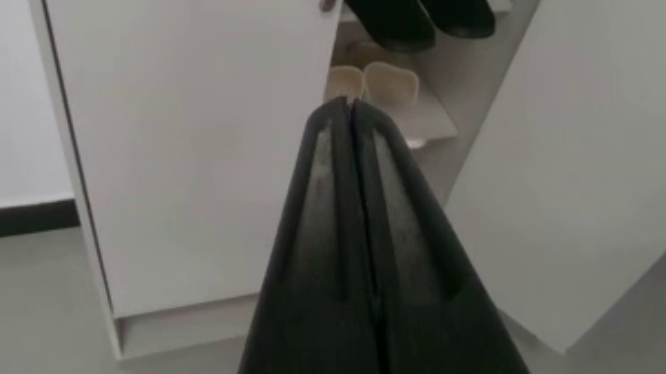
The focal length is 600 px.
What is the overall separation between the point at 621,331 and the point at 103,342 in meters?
0.86

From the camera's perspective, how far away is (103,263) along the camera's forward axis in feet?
2.16

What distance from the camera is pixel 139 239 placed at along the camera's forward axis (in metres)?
0.65

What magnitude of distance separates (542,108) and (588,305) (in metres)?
0.28

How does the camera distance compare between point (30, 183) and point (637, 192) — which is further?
point (30, 183)

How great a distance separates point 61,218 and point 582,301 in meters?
0.80

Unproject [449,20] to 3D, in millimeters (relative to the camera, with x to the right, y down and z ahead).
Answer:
(118, -170, 604)

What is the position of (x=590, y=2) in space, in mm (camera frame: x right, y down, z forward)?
(244, -176, 569)

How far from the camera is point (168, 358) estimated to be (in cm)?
90.5

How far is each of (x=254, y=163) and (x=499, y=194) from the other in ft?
1.07

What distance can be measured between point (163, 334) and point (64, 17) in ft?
1.91

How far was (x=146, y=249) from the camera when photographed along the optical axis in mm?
670

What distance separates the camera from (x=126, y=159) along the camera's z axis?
54.8cm

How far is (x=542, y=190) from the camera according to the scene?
28.56 inches

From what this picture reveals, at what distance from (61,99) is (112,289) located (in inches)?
12.26

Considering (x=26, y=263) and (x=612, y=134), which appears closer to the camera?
(x=612, y=134)

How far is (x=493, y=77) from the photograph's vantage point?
718mm

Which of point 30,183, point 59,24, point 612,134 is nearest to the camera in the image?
point 59,24

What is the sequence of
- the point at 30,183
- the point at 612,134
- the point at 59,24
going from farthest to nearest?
the point at 30,183
the point at 612,134
the point at 59,24

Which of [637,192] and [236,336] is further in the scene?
[236,336]

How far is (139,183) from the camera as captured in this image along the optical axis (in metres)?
0.58

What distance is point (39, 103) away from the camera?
2.602ft

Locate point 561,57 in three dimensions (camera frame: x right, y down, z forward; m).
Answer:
(0.234, -0.134, 0.619)
